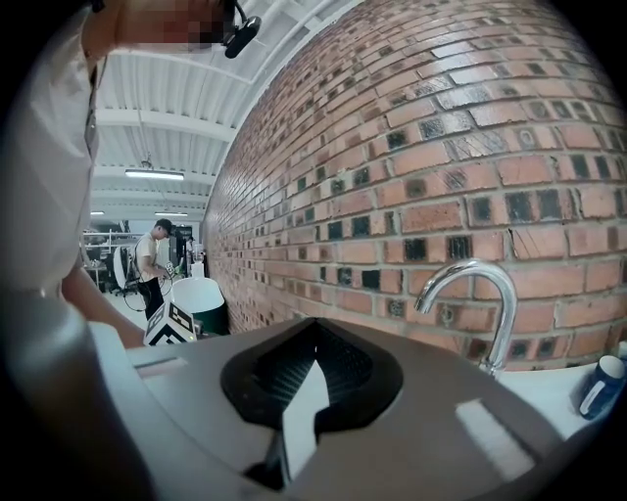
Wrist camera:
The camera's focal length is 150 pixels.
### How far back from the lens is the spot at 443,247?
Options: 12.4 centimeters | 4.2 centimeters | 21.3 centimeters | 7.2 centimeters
21.3 centimeters

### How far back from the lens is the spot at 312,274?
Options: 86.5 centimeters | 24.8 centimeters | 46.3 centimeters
46.3 centimeters

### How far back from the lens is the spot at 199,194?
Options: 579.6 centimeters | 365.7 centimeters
365.7 centimeters

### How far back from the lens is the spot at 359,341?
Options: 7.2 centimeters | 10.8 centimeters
7.2 centimeters

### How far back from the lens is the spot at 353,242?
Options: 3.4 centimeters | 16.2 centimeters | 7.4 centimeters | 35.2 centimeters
35.2 centimeters

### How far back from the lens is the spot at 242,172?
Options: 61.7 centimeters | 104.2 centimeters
104.2 centimeters

